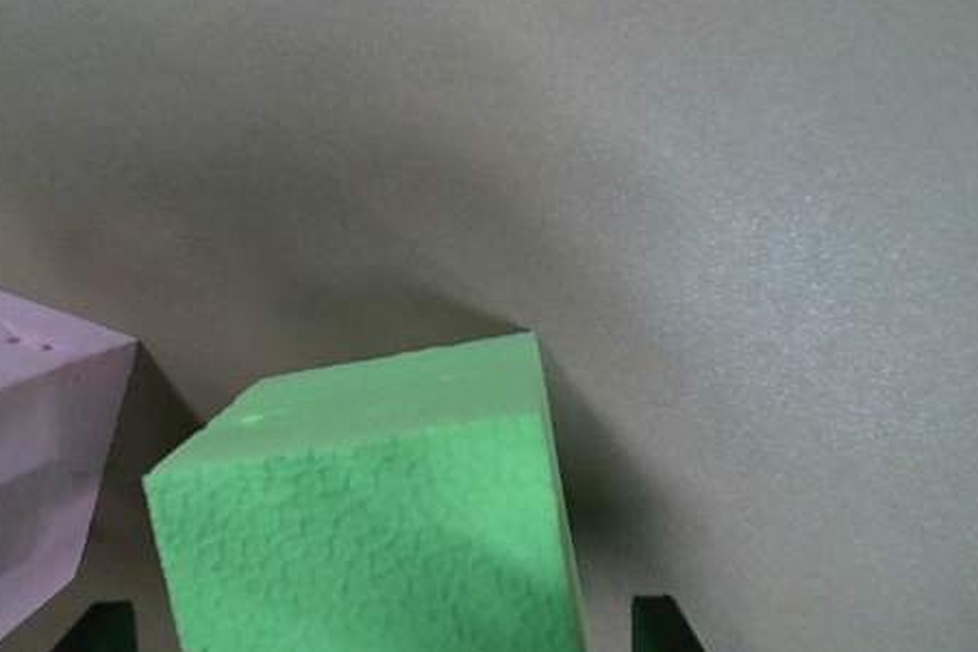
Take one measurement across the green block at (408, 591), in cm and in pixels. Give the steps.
True size ≈ 5.7 cm
Endpoints: (179, 631), (573, 564)
Apparent size = √((573 - 179)² + (631 - 564)²) = 400 px
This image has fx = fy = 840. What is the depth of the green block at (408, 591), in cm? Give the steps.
Distance = focal length × true size / apparent size = 840 × 5.7 / 400 = 12.0 cm
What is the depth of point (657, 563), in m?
0.177
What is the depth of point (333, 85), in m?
0.172
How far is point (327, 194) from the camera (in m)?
0.175
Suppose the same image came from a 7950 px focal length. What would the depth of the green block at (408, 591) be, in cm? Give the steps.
Distance = focal length × true size / apparent size = 7950 × 5.7 / 400 = 113.3 cm
